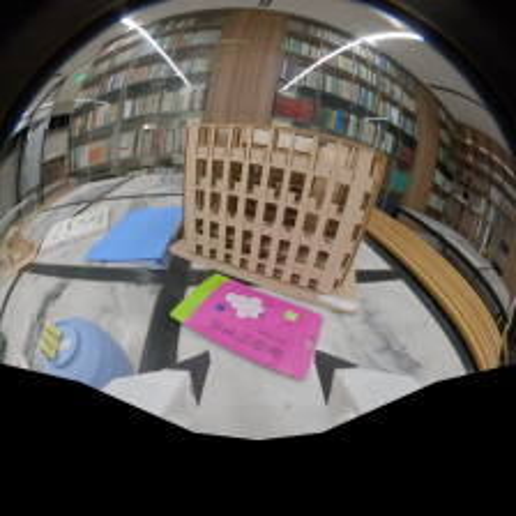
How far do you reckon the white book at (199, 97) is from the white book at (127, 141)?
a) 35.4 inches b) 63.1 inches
a
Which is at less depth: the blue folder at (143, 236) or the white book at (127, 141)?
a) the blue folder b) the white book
a
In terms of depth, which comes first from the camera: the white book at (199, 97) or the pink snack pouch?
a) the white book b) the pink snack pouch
b
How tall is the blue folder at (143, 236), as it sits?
0.7 inches
